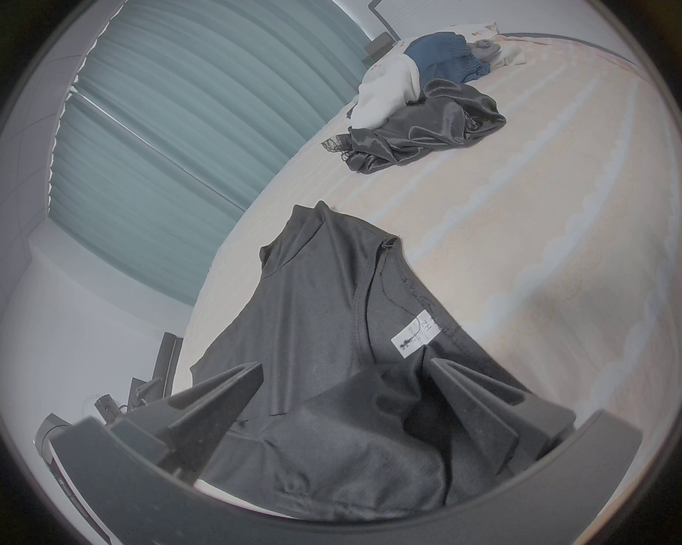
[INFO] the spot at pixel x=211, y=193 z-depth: 49.9 inches
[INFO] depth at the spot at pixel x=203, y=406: 1.8 inches
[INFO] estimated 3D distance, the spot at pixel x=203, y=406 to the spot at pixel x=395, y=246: 6.6 inches
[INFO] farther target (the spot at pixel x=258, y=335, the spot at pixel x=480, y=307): The spot at pixel x=258, y=335
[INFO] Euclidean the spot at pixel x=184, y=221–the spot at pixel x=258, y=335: 70.5 inches
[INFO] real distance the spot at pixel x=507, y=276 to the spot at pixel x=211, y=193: 70.5 inches
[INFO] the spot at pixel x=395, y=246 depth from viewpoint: 6.4 inches
